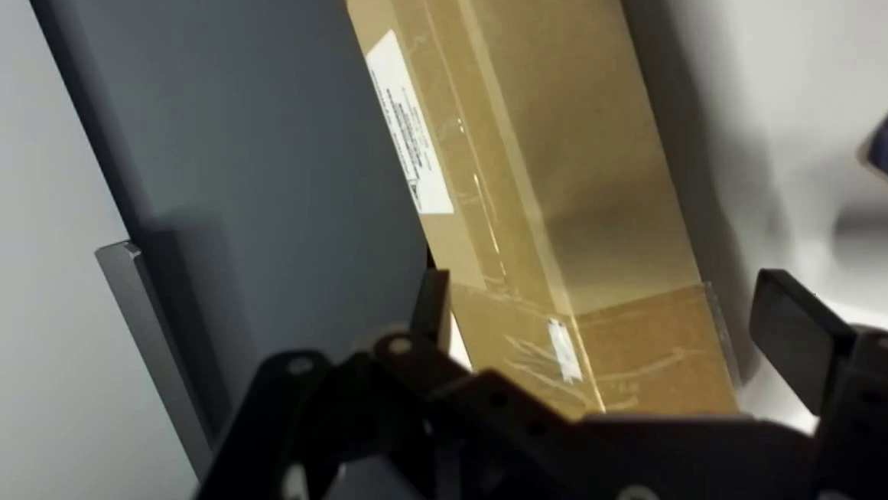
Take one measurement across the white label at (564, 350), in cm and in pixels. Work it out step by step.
Actual size: about 2.1 cm
Endpoints: (555, 319), (573, 379)
Size in pixels = sqrt((573 - 555)^2 + (379 - 319)^2) = 63 px
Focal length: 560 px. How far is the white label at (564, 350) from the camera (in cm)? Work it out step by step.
Distance = focal length * actual size / size in pixels = 560 * 2.1 / 63 = 18.7 cm
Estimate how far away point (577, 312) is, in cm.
16.5
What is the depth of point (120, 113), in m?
1.149
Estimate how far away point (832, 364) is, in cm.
12.4
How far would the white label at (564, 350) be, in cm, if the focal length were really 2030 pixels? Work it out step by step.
Distance = focal length * actual size / size in pixels = 2030 * 2.1 / 63 = 67.7 cm
